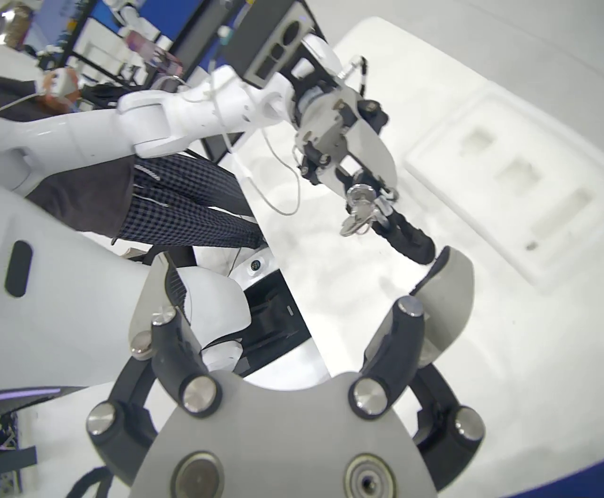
In three-dimensional space, how far apart are the surface at 462,363 and the surface at 325,419, in mm? Answer: 452
In three-dimensional space, how far apart are the surface at 309,474 and the surface at 521,257, in mm? Answer: 443
In three-dimensional space, how far apart are the surface at 391,418 and the surface at 515,126, in mm? Answer: 519
Check whether the distance from the camera to the surface at 521,257 is below 800 mm. Answer: Yes
Okay, how far behind the surface at 309,474 does the surface at 201,93 sit, in mm? Answer: 296
At what distance from the camera does the surface at 515,126 appear, in mm? Answer: 345
What depth would a depth sensor at the camera report for the surface at 391,418, in mm? Answer: 53
Checking: how far is the surface at 325,419 from my camera right now, in mm? Answer: 54
